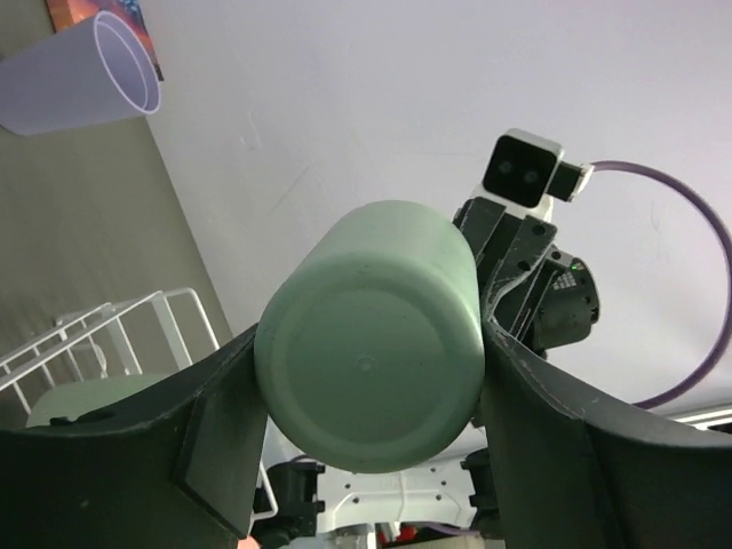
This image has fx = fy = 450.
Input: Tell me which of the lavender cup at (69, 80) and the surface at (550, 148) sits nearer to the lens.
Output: the surface at (550, 148)
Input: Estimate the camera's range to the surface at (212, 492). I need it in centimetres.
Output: approximately 8.9 cm
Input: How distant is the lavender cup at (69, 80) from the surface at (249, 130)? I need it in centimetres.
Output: approximately 33.6 cm
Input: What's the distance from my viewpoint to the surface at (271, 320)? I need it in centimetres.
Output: approximately 11.0 cm
